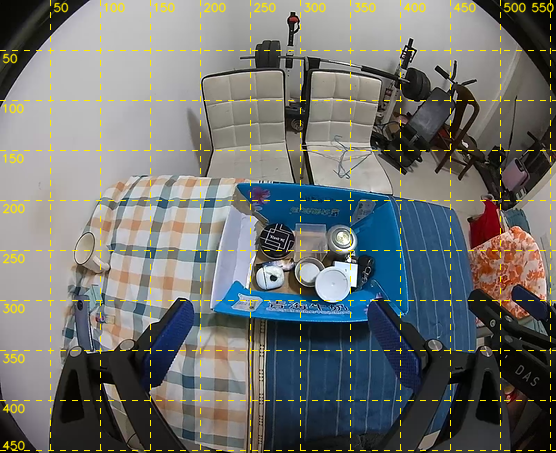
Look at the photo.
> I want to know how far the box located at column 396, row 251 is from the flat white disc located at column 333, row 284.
13.9 centimeters
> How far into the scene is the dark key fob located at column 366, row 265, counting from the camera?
41.4 centimeters
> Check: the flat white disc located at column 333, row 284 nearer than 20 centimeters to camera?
No
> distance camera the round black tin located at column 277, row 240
44.2 centimeters
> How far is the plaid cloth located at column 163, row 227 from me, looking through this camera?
48.2 centimeters
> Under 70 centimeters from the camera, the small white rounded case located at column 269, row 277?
Yes
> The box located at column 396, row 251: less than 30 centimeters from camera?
No
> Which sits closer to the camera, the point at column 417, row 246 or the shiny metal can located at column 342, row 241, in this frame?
The shiny metal can located at column 342, row 241
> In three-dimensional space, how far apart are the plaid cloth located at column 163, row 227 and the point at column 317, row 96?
87.3 centimeters
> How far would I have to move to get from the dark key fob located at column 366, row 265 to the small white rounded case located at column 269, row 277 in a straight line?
19.9 centimeters
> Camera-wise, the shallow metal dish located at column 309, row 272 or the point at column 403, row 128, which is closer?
The shallow metal dish located at column 309, row 272
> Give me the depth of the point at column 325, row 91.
82.6 centimeters
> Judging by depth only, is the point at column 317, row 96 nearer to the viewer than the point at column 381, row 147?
Yes
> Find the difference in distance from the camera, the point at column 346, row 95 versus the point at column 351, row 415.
52.6 centimeters
